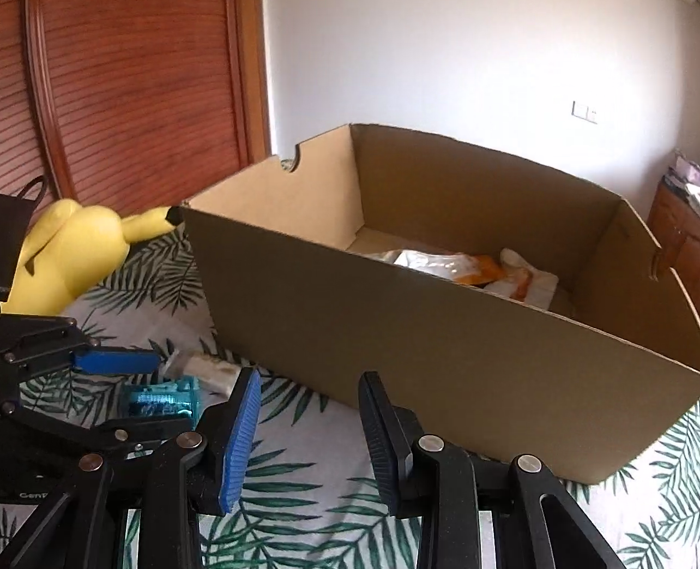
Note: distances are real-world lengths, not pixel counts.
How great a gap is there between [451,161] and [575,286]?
18.9cm

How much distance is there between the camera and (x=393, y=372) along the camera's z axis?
16.6 centimetres

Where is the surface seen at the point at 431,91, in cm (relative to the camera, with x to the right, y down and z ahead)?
(48.3, -106.4, 161.7)

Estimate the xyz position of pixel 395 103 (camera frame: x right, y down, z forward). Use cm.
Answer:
(28.8, -103.7, 173.5)

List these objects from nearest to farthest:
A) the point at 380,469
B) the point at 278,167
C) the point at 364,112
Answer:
the point at 380,469
the point at 278,167
the point at 364,112

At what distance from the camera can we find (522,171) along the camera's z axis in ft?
0.93

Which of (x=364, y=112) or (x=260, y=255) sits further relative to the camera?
(x=364, y=112)

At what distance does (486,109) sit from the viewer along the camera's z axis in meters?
1.56

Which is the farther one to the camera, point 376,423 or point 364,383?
point 364,383

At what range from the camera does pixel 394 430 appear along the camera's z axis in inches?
3.29

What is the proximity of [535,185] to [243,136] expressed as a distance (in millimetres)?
1101

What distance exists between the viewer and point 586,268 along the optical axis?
289mm

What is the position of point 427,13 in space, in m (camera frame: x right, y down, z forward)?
(0.467, -1.438, 1.330)

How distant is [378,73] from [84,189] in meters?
1.65

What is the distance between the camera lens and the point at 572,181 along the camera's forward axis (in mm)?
262

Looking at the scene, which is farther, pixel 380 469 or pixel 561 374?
pixel 561 374

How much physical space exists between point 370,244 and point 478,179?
0.446ft

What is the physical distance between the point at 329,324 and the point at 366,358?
1.03 inches

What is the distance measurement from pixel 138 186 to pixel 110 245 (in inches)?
12.77

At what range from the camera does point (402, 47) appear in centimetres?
150.8

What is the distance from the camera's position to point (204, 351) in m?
0.24

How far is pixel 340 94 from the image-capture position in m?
1.81

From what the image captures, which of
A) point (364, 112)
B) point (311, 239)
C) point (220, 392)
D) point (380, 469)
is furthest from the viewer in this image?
point (364, 112)
